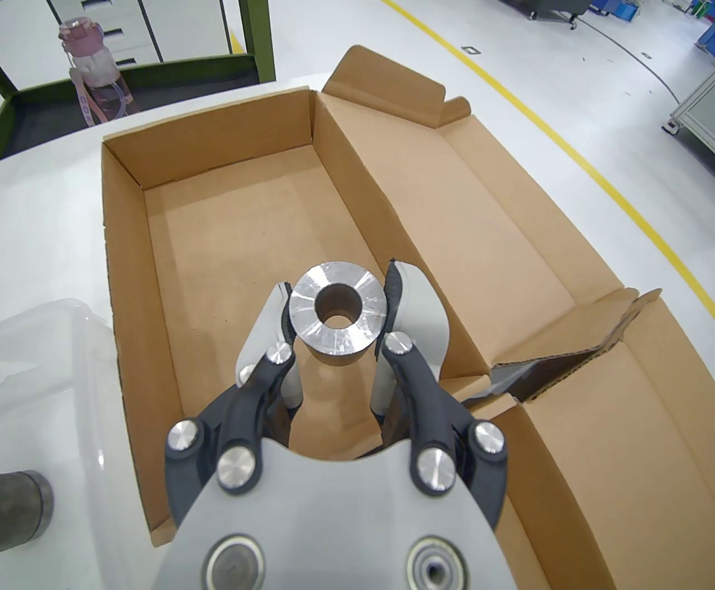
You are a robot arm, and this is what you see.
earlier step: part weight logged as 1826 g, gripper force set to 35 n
Tell me if the surface at (608, 137) is beyond 61 cm from the camera. Return a boolean. -> true
Where along the depth axis is the pink bottle seen at (92, 73), counting from the camera (centimeters)? Number only. -> 49.6
Can you tell how far the surface at (212, 110) is from the camera (centimeters)? Number only. -> 25.4
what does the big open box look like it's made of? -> it looks like it's made of brown cardboard.
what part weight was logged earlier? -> the part weight was logged as 1826 g.
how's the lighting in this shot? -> bright and fairly even
Camera-to-surface at (565, 14) range (centimeters)? Number only. -> 234.9
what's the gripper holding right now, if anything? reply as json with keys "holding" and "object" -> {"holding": true, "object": "shiny metal ring with a hole through the middle"}
